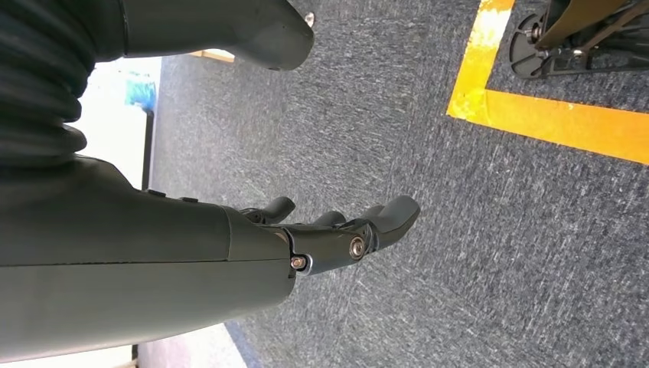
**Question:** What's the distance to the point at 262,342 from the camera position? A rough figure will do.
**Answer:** 47 inches

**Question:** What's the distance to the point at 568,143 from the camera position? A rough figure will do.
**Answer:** 18 inches

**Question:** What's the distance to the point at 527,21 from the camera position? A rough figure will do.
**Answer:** 19 inches

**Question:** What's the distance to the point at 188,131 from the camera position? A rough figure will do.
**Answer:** 77 inches

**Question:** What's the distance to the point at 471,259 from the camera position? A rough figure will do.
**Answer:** 22 inches

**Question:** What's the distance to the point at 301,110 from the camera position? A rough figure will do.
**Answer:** 39 inches

